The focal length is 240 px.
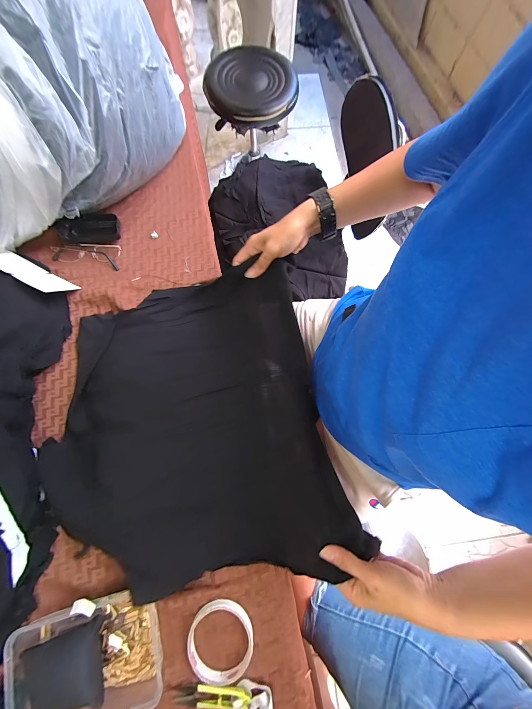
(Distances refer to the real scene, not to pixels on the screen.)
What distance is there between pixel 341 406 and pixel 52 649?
1.600 feet

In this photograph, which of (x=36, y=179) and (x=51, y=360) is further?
(x=51, y=360)

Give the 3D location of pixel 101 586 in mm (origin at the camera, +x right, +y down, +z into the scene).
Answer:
(-234, 329, 341)

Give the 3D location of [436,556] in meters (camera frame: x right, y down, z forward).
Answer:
(0.646, 0.765, 0.910)

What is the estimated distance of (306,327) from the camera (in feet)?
1.77

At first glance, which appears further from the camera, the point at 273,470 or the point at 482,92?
the point at 273,470

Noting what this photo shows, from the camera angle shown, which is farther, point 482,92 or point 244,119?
point 244,119

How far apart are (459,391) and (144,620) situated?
0.48 meters

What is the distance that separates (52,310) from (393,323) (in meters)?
0.53

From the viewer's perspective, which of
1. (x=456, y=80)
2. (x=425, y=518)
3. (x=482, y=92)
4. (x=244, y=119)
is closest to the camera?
(x=482, y=92)

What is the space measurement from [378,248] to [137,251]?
1.14m

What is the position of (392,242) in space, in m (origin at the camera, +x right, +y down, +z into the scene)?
(0.639, -0.569, 1.219)

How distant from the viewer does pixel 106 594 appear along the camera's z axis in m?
0.34

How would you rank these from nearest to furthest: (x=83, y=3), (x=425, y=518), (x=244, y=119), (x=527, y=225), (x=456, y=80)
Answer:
(x=527, y=225) → (x=83, y=3) → (x=244, y=119) → (x=425, y=518) → (x=456, y=80)

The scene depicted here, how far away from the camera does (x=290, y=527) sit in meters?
0.34

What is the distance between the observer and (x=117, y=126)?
1.237 ft

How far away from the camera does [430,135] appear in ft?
0.85

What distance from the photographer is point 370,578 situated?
27.6cm

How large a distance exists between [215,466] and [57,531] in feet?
0.81

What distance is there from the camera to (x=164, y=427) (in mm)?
356

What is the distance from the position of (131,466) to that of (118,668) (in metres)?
0.25

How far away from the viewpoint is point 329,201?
35.6 cm

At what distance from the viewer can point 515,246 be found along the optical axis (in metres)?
0.17
